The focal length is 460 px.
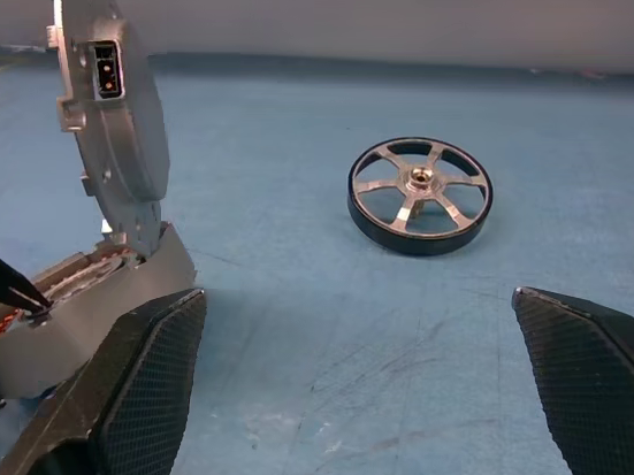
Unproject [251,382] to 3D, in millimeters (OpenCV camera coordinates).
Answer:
(-29, 64, 196)

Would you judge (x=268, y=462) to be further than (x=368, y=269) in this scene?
No

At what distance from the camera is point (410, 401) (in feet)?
0.613

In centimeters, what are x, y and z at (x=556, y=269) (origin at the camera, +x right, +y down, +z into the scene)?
(13.4, 1.8, 25.5)

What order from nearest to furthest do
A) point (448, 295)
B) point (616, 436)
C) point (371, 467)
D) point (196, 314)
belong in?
point (616, 436)
point (196, 314)
point (371, 467)
point (448, 295)

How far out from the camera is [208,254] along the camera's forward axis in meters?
0.273

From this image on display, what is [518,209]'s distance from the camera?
306 mm

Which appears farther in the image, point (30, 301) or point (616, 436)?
point (30, 301)

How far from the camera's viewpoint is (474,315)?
22.6 cm

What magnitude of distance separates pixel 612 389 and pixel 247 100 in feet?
1.536

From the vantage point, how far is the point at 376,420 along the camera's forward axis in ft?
0.592

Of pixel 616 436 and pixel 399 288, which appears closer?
pixel 616 436

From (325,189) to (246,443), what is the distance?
19.8 cm

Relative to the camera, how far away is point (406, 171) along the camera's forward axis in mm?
289

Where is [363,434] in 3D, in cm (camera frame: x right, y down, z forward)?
(1.8, 7.7, 17.6)

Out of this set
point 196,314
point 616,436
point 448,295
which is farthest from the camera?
point 448,295

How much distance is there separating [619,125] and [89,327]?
1.482ft

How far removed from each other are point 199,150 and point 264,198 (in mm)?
108

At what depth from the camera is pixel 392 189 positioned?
0.314 meters

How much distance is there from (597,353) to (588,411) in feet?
0.035

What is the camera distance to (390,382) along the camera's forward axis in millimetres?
195

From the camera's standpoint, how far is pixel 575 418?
0.263 feet

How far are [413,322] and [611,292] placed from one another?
0.363 ft
